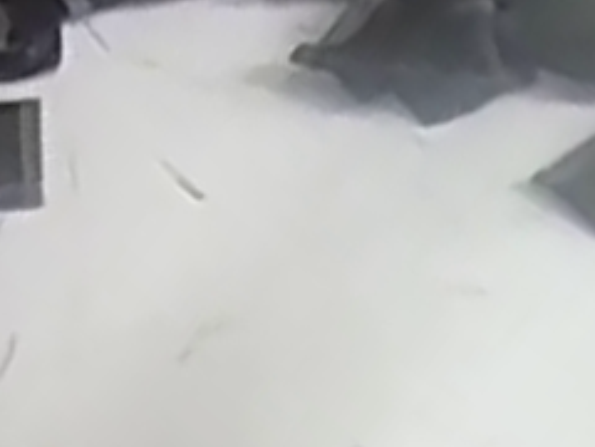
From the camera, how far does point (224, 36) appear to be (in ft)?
2.124

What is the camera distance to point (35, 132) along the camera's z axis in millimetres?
611

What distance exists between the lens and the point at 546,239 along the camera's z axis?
1.865ft

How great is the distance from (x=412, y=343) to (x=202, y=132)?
119mm

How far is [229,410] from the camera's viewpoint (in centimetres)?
51.8

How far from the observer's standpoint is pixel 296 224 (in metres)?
0.575

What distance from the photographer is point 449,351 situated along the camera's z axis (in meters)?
0.530

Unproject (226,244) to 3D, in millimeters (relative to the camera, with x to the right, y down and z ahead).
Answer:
(-22, 7, 571)

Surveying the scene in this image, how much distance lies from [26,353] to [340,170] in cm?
12.5

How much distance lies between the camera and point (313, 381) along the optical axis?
52.3 cm

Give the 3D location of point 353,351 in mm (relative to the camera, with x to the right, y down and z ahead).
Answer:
(16, 37, 533)

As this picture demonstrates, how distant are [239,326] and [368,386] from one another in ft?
0.153

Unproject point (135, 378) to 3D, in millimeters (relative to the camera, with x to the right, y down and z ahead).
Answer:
(-47, 45, 529)

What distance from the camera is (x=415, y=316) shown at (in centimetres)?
54.4

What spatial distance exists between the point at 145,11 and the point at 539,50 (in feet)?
0.461

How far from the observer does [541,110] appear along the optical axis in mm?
608
